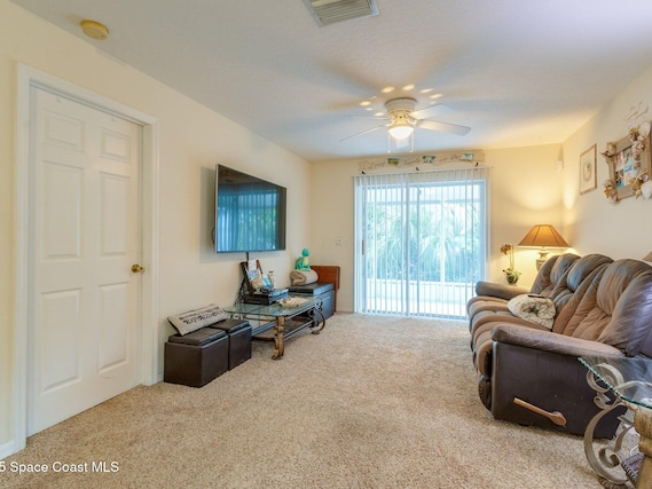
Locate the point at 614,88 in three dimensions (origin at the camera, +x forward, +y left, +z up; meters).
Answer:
(2.56, -2.37, 1.28)

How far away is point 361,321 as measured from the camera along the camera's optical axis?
4427 mm

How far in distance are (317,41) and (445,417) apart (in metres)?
2.53

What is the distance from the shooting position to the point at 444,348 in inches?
130

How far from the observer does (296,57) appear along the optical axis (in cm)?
218

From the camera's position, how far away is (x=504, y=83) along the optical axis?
2496mm

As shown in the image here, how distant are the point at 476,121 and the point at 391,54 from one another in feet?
5.48

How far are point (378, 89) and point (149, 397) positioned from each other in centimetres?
295

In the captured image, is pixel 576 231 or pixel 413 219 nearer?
pixel 576 231

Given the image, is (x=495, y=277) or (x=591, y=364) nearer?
(x=591, y=364)

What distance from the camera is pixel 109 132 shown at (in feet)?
7.41

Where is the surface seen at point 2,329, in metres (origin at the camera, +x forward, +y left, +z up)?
(1.67, 1.68, -0.44)

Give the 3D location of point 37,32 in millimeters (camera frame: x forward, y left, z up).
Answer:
(1818, 1638, 1204)

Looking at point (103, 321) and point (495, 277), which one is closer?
point (103, 321)

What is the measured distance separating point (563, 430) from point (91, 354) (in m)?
3.02

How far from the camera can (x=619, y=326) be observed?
5.67 ft

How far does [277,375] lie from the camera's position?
266cm

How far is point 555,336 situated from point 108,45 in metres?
3.31

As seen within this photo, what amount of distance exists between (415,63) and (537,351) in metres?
2.03

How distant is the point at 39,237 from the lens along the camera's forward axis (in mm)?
1879

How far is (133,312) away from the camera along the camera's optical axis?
246cm

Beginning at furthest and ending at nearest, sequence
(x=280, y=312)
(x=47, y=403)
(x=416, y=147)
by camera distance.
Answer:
(x=416, y=147)
(x=280, y=312)
(x=47, y=403)

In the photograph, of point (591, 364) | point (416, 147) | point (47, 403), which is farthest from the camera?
point (416, 147)
